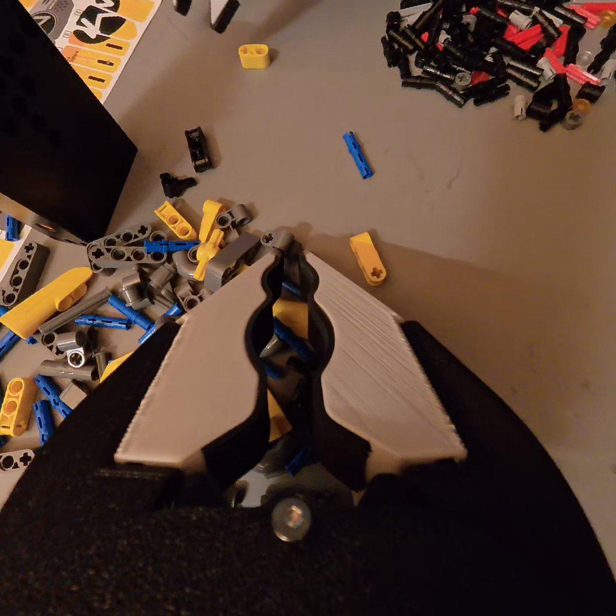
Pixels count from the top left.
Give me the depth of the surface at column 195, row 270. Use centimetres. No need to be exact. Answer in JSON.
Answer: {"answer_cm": 15}
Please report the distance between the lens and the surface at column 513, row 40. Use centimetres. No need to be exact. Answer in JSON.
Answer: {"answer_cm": 17}
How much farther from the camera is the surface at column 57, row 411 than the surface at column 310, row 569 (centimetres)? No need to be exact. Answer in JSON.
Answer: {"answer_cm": 10}
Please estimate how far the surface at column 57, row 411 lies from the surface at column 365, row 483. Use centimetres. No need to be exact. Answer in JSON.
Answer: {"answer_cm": 14}
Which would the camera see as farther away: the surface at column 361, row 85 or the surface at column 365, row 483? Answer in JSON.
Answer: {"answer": "surface at column 361, row 85"}
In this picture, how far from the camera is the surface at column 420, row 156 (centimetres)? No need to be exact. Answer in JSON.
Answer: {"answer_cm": 17}
